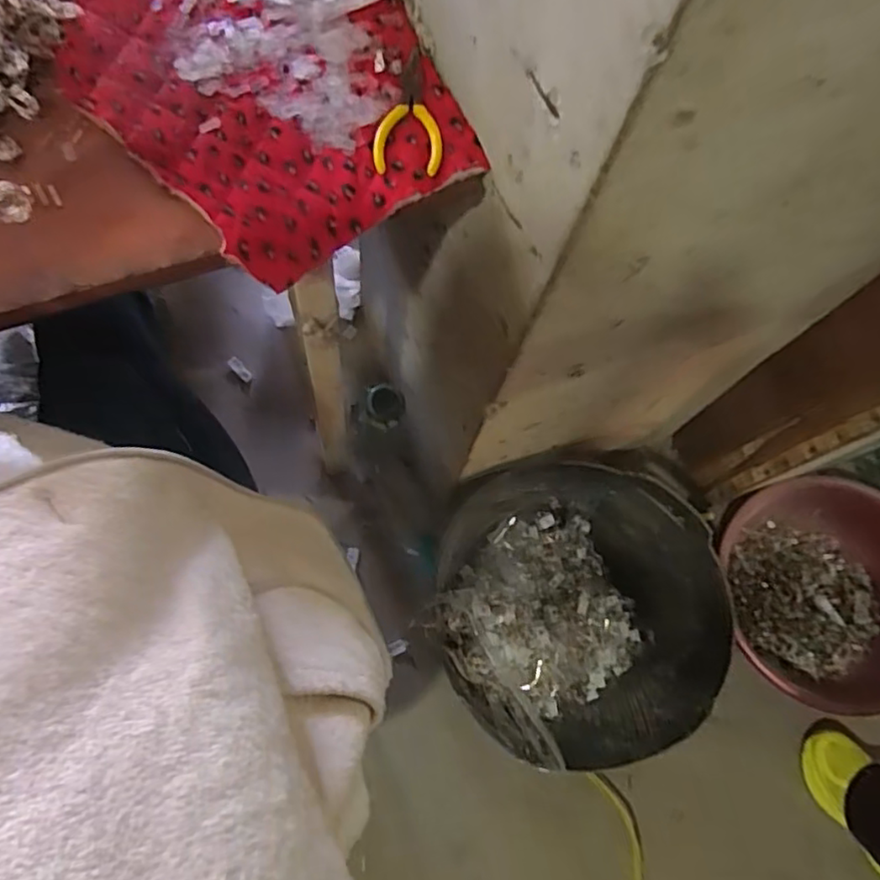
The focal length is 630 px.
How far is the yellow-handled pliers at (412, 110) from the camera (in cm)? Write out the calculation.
Edges: (416, 48), (379, 175)
True size across the view ≈ 10.3 cm
Apparent size = √((416 - 379)² + (175 - 48)²) = 132 px
Depth = focal length × true size / apparent size = 630 × 10.3 / 132 = 49.2 cm
